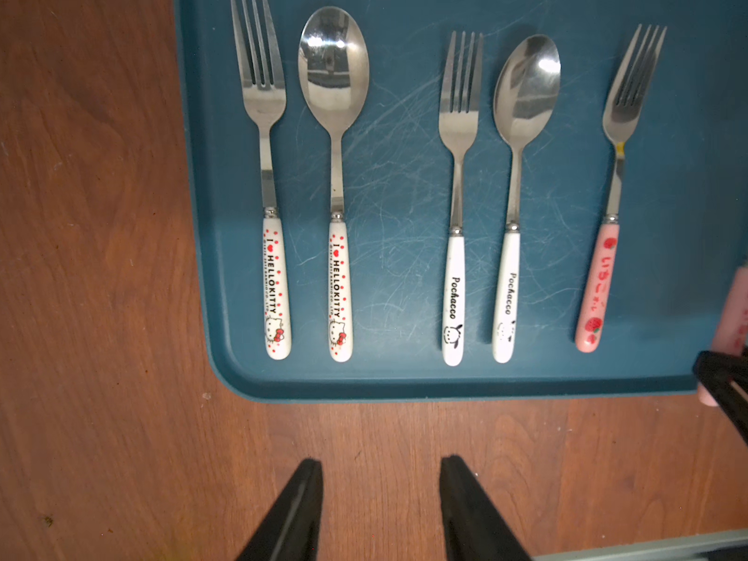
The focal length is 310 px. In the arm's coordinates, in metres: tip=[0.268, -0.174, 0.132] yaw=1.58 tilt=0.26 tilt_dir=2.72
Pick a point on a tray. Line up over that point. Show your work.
Tray: pixel (738, 47)
Spot straight below the gripper: (367, 323)
Error right in the picture ≈ 0.225 m
Error up in the picture ≈ 0.157 m
Picture right, in the arm's axes = (cos(yaw), sin(yaw)) = (cos(1.58), sin(1.58)) = (-0.009, 1.000)
Picture up, in the arm's axes = (-sin(yaw), cos(yaw)) = (-1.000, -0.009)
Move = error right × picture right + error up × picture up = 0.225 × (-0.009, 1.000) + 0.157 × (-1.000, -0.009) = (-0.159, 0.224) m
Target = tip + move = (0.268, -0.174) + (-0.159, 0.224) = (0.109, 0.050) m
Length of the move = √((-0.159)² + 0.224²) = 0.275 m
Lined up to begin with (within 0.02 m)? 0.275 ≥ 0.02, so no
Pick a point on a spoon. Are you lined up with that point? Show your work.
Spoon: pixel (526, 92)
Spot straight below the gripper: (367, 323)
Error right in the picture ≈ 0.089 m
Error up in the picture ≈ 0.127 m
Picture right, in the arm's axes = (cos(yaw), sin(yaw)) = (cos(1.58), sin(1.58)) = (-0.009, 1.000)
Picture up, in the arm's axes = (-sin(yaw), cos(yaw)) = (-1.000, -0.009)
Move = error right × picture right + error up × picture up = 0.089 × (-0.009, 1.000) + 0.127 × (-1.000, -0.009) = (-0.128, 0.088) m
Target = tip + move = (0.268, -0.174) + (-0.128, 0.088) = (0.140, -0.086) m
Length of the move = √((-0.128)² + 0.088²) = 0.155 m
Lined up (within 0.02 m)? 0.155 ≥ 0.02, so no
